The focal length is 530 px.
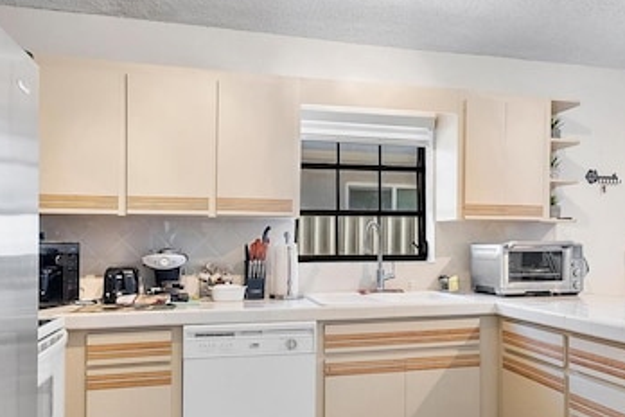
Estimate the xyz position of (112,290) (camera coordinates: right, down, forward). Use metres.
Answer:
(-1.03, 0.43, 2.73)

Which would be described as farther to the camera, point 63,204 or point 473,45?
point 473,45

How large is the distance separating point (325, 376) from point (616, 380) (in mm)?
1295

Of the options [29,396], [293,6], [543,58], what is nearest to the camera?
[29,396]

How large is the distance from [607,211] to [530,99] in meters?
1.15

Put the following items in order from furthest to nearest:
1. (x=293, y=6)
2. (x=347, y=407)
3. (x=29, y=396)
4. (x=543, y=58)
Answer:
(x=543, y=58), (x=293, y=6), (x=347, y=407), (x=29, y=396)

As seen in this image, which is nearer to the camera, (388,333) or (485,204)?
(388,333)

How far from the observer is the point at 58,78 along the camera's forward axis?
2.72m

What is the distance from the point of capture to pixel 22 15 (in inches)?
122

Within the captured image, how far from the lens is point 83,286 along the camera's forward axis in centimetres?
294

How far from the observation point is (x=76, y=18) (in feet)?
10.4

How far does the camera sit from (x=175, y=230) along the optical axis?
10.2ft

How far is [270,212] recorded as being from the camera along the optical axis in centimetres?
291

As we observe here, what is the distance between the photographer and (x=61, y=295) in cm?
259

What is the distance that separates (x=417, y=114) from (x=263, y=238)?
122 centimetres

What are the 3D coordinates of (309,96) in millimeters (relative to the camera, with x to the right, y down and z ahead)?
(-8, -623, 3068)

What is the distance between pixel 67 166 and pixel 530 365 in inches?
98.4

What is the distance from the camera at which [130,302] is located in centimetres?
261

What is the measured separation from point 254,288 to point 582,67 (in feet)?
9.38

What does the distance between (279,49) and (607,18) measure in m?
2.00

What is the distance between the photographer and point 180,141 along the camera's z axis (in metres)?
2.82

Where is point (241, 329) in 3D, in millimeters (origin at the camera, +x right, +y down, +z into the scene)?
(-333, 584, 2481)

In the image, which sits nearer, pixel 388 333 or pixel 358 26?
pixel 388 333
